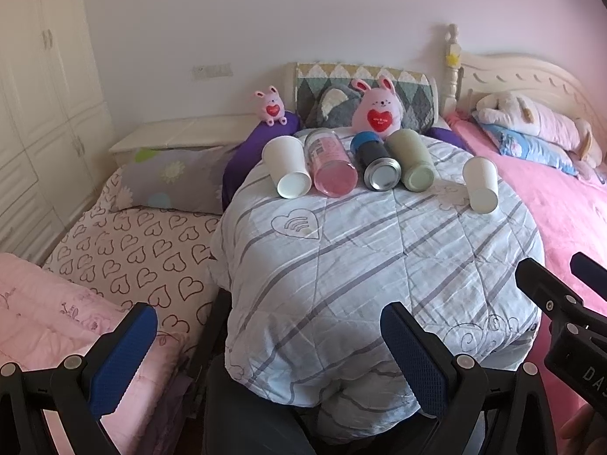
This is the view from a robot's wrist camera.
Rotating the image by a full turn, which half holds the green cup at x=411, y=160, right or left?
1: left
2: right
2

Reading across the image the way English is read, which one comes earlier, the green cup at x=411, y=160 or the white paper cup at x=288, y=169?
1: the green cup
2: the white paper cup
2

